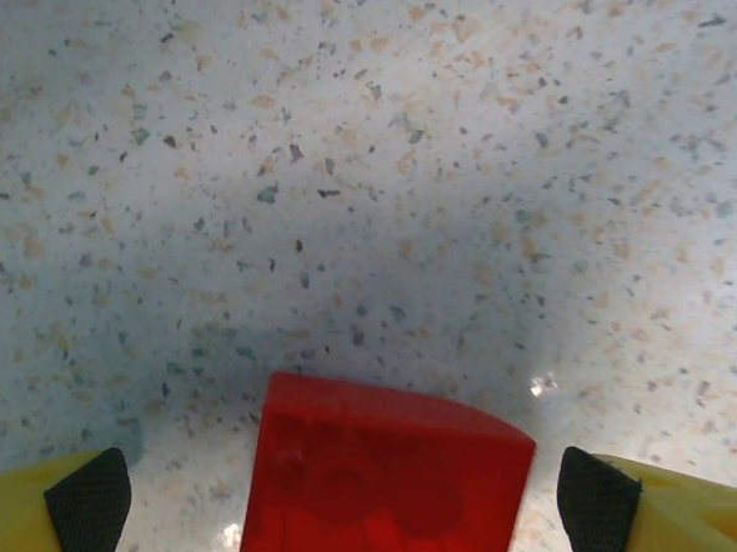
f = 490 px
lateral delta fingertips to the red lego @ (385, 487)
In centimetres, please.
=> Right: 0.7 centimeters.
